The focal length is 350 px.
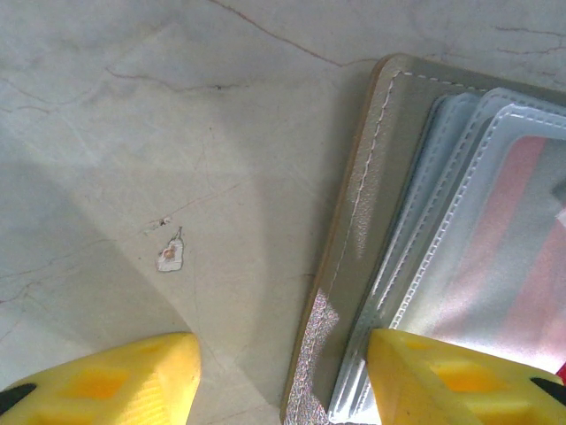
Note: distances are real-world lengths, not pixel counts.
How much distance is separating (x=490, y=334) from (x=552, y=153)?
2.20 inches

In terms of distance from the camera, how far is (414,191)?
8.0 cm

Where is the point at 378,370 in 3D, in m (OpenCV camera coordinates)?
(0.025, 0.039, 0.085)

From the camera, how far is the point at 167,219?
0.074 meters

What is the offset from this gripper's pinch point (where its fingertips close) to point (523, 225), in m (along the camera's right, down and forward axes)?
(0.068, -0.032, 0.003)

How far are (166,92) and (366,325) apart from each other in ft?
0.234

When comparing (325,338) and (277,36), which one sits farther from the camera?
(325,338)

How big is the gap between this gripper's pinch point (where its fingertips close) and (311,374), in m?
0.012

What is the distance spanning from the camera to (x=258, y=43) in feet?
0.210

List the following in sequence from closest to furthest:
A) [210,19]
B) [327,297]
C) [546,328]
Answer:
[210,19], [327,297], [546,328]

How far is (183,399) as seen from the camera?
0.082m

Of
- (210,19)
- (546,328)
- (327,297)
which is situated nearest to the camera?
(210,19)

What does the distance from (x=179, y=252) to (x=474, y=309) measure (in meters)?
0.085

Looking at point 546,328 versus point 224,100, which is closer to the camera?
point 224,100

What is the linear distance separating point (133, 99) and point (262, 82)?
24 millimetres

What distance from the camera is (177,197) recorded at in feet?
0.237

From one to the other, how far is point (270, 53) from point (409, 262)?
0.193 ft

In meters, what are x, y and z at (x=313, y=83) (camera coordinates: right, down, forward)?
(0.007, -0.026, 0.068)

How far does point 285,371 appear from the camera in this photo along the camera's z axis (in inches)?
3.75

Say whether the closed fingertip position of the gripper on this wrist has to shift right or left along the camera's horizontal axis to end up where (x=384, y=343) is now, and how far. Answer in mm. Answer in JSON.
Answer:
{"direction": "right", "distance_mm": 24}

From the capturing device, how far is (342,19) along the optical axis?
65 mm

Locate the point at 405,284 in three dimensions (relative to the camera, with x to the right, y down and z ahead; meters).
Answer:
(0.033, 0.018, 0.090)

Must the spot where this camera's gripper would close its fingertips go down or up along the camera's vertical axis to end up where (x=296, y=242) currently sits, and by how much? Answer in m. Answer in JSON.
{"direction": "up", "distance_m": 0.029}

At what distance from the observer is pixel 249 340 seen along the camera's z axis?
89 mm

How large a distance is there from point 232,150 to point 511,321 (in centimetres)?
10.0

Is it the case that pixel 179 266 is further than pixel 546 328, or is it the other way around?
pixel 546 328

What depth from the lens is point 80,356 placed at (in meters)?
0.082
